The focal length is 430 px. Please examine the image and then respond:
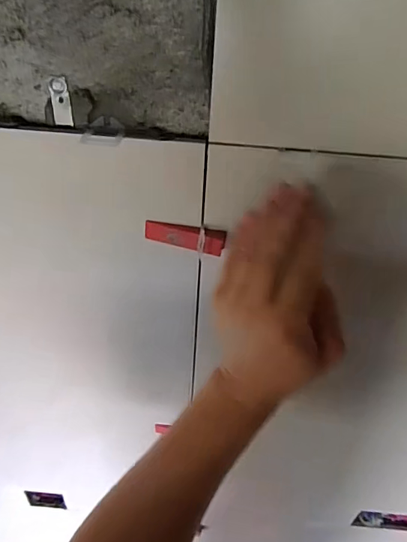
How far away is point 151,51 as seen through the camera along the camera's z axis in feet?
1.046

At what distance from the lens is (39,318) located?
1.212 metres

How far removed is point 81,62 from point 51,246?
94.7 cm

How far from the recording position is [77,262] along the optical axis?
1.251 metres

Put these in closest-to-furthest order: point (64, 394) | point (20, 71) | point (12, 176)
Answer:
point (20, 71) < point (12, 176) < point (64, 394)

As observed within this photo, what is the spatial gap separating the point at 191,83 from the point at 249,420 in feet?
0.872

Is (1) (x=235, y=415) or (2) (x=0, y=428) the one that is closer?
(1) (x=235, y=415)

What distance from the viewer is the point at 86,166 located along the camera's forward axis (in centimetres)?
112.9

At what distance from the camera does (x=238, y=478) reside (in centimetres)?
103.8

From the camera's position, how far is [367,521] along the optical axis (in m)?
0.810

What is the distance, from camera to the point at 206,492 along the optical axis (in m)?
0.343

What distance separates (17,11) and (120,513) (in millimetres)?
381

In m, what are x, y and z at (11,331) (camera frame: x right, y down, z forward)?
(-0.515, 0.162, 1.166)

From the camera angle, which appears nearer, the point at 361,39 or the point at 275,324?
the point at 275,324

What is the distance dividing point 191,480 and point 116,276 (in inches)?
39.59

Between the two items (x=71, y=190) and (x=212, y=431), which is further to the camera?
(x=71, y=190)

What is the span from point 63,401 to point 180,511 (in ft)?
3.468

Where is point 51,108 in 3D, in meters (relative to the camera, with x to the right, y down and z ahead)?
(-0.123, -0.132, 0.352)

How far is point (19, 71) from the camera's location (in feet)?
1.111

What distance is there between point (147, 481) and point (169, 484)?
0.017m

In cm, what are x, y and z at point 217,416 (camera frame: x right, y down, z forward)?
(1.1, 11.6, 34.5)

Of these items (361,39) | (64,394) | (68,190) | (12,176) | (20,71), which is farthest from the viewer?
(64,394)

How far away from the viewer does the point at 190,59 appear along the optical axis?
0.321m
